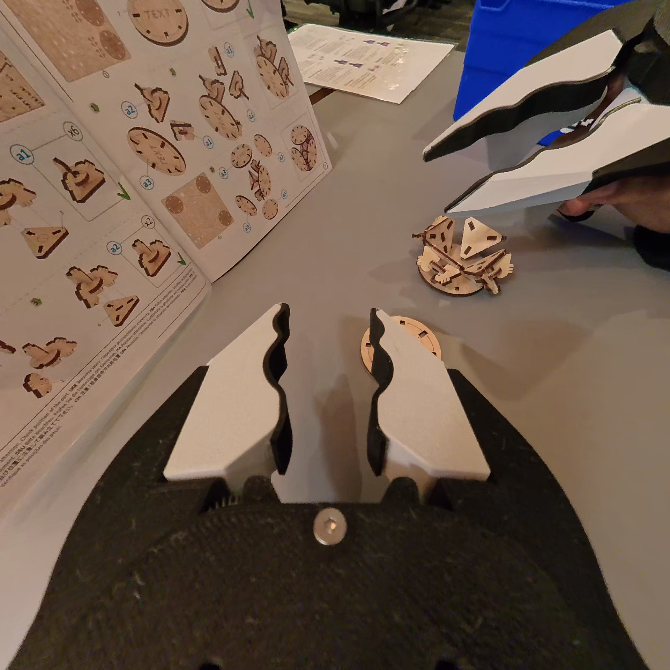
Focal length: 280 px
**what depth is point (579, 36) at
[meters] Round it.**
0.15 meters.

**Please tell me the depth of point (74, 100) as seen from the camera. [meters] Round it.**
0.14 meters.

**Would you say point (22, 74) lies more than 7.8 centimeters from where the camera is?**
Yes.

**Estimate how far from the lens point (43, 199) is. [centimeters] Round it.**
13 centimeters.

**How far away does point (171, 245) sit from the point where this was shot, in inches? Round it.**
7 inches.

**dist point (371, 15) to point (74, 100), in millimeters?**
2210 millimeters.

